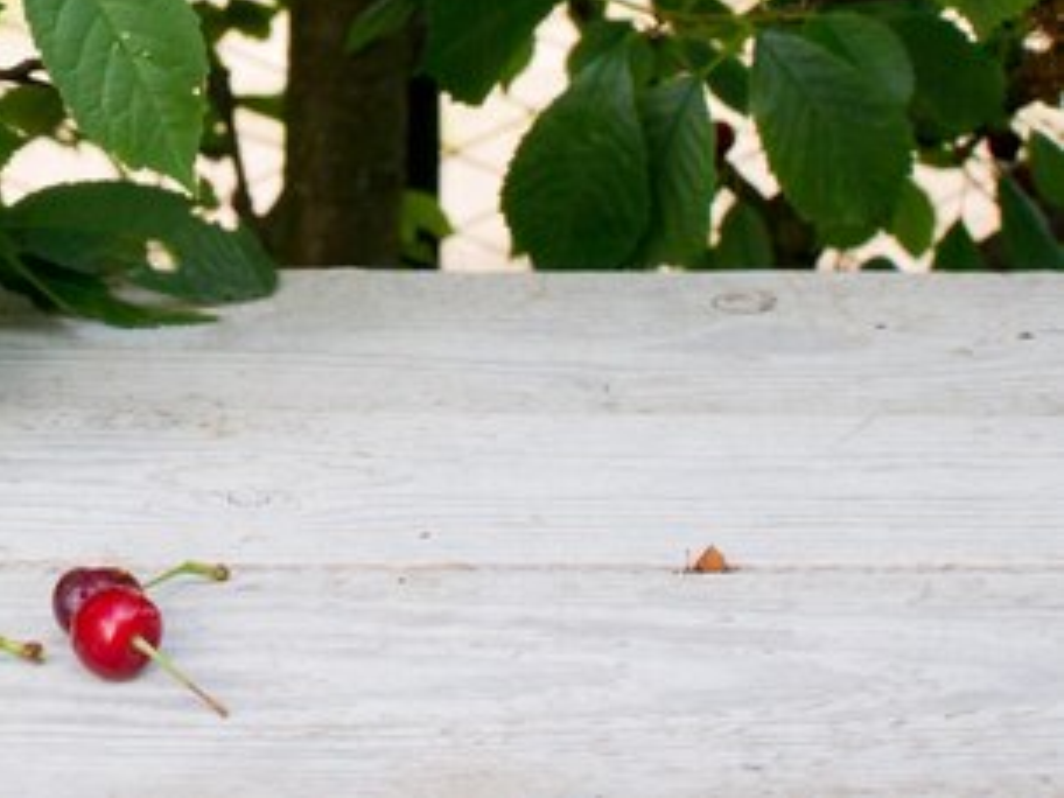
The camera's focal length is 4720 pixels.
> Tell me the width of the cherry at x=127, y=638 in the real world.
About 0.020 meters.
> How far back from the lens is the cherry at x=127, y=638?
I'd say 1.025 meters.
